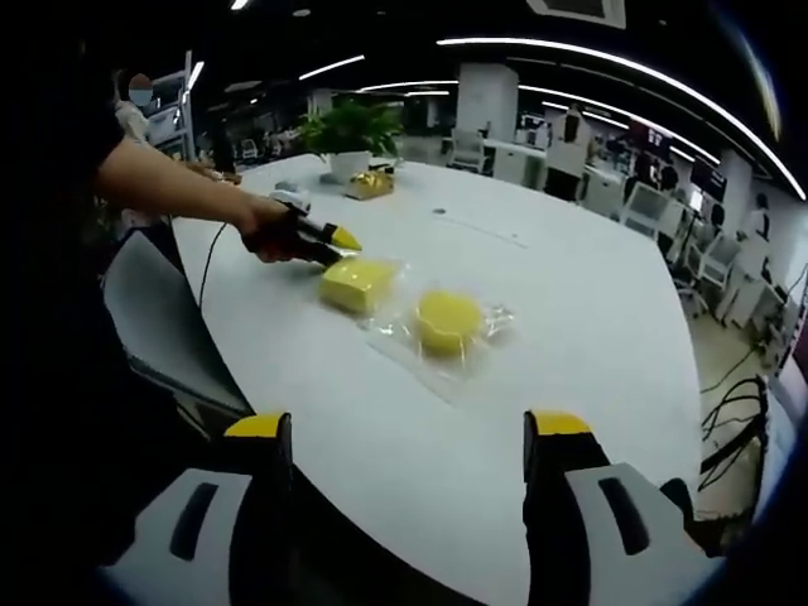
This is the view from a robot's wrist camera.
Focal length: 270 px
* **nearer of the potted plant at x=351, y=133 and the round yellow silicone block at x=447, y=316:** the round yellow silicone block
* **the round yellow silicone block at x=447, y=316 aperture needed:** 7.1 cm
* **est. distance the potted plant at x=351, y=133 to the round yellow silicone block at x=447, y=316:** 76.2 cm
